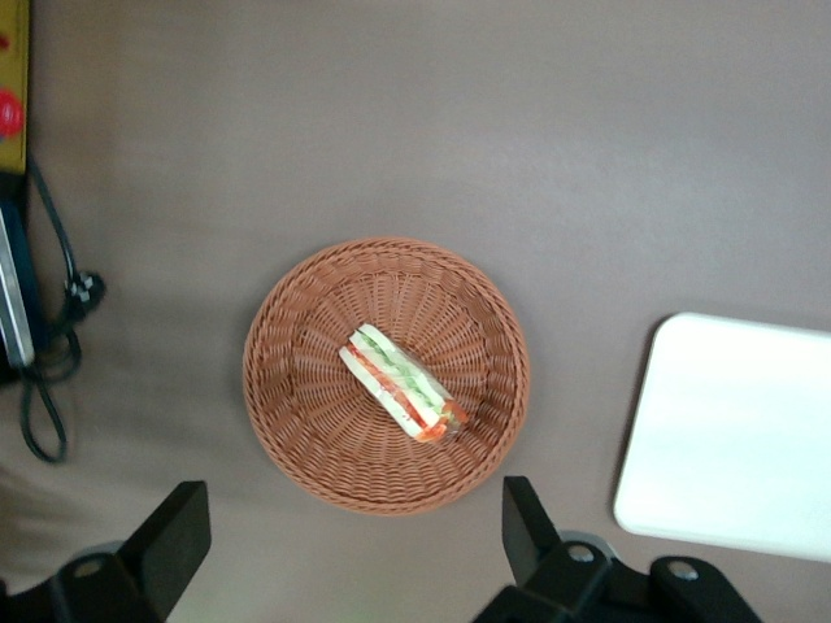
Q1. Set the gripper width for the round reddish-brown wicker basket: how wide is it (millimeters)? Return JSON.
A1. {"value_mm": 291}

